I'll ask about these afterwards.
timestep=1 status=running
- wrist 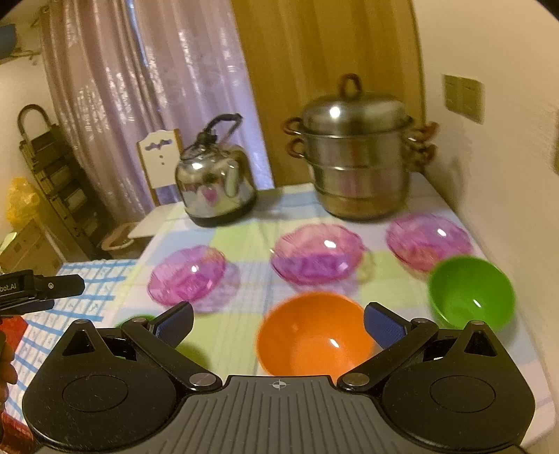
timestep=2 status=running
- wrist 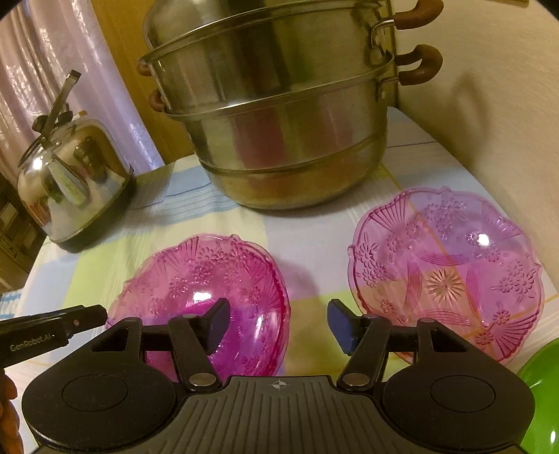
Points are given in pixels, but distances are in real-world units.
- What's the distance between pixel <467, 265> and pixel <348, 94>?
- 19.6cm
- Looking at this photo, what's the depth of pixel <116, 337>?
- 7.4cm
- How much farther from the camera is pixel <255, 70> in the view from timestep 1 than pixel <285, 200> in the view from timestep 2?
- 34.2cm
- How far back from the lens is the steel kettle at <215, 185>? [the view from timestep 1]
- 65.6cm
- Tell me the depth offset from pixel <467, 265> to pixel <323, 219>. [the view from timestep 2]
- 8.5cm
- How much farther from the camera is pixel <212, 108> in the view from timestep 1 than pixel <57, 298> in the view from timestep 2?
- 115.8cm
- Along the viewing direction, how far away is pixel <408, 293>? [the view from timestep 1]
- 41.4cm
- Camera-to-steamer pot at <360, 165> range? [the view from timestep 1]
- 50.8cm
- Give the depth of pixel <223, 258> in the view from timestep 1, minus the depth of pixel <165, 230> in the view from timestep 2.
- 18.0cm
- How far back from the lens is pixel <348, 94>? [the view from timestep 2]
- 20.0cm
